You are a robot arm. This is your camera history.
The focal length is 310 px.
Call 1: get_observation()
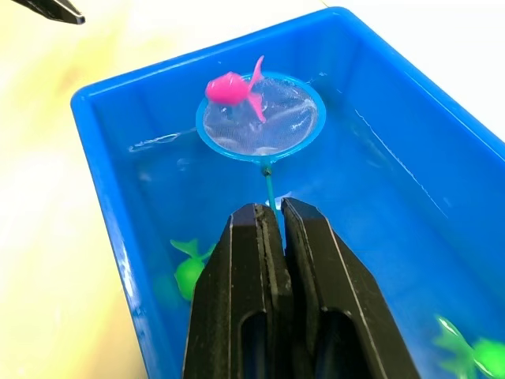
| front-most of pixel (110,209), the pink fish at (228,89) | pixel (110,209) |
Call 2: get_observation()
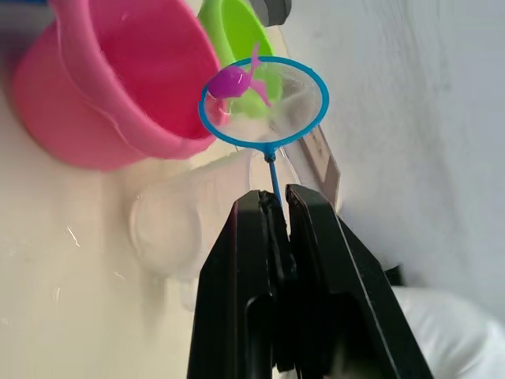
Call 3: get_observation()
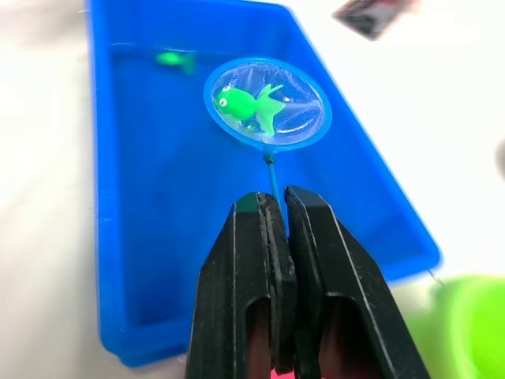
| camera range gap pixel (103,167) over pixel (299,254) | 9.9 centimetres |
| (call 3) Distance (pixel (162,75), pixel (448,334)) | 28.5 centimetres |
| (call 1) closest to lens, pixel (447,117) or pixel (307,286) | pixel (307,286) |
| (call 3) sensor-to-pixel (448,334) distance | 14.7 centimetres |
